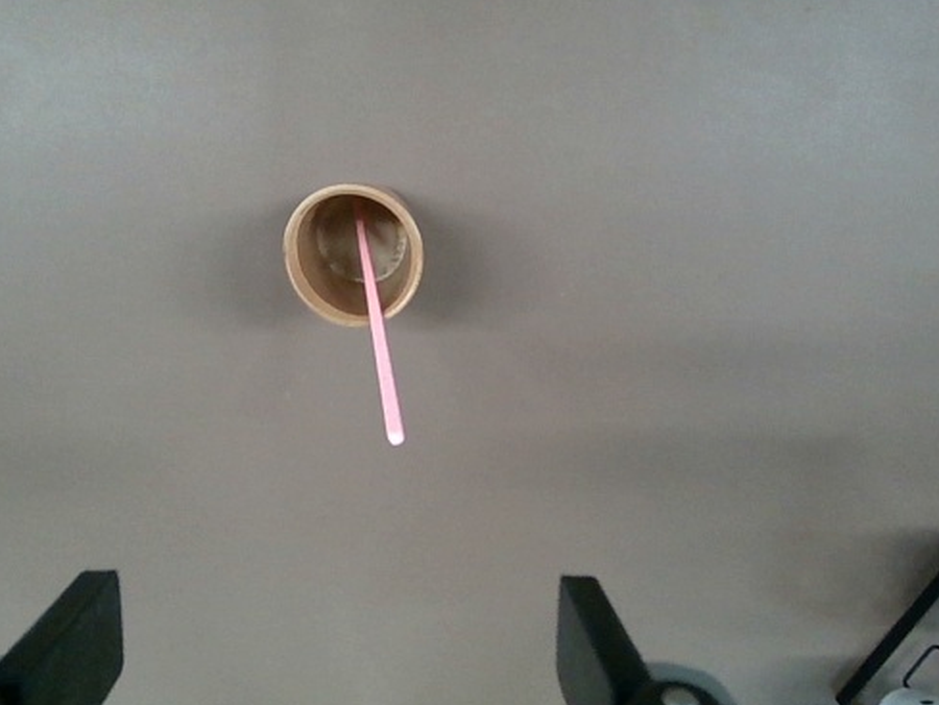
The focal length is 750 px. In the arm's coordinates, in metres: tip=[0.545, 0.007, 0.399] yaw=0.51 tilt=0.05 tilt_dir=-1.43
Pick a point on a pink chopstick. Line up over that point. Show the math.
Pink chopstick: at (377, 308)
Spot straight below the gripper: (386, 312)
Offset right in the image: about -0.003 m
Offset up in the image: about 0.022 m
Image right, in the arm's axes = (cos(yaw), sin(yaw)) = (cos(0.51), sin(0.51)) = (0.873, 0.488)
Image up, in the arm's axes = (-sin(yaw), cos(yaw)) = (-0.488, 0.873)
Move = offset right * image right + offset up * image up = -0.003 * (0.873, 0.488) + 0.022 * (-0.488, 0.873) = (-0.013, 0.018) m
Goal = tip + move = (0.545, 0.007) + (-0.013, 0.018) = (0.532, 0.025) m
Length of the move = sqrt((-0.013)^2 + 0.018^2) = 0.022 m
Lined up to begin with (within 0.02 m)? 0.022 >= 0.02, so no
